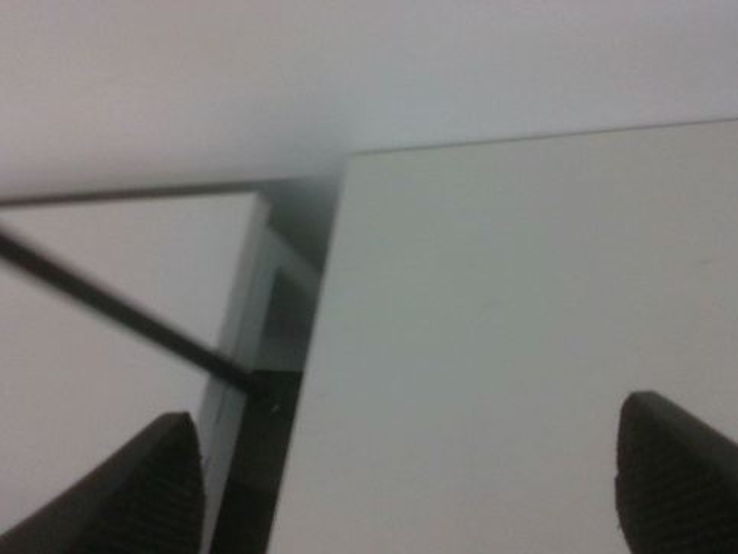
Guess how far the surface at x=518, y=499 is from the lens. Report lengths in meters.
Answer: About 0.450 m.
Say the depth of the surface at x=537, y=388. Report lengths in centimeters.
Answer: About 48.0 cm.
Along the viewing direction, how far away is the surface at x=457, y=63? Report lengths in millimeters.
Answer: About 519 mm.
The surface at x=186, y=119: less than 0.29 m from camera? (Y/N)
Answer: N.
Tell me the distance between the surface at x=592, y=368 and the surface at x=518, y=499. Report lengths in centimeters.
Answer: About 10.1 cm.
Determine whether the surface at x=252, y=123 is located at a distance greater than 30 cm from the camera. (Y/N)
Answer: Y.
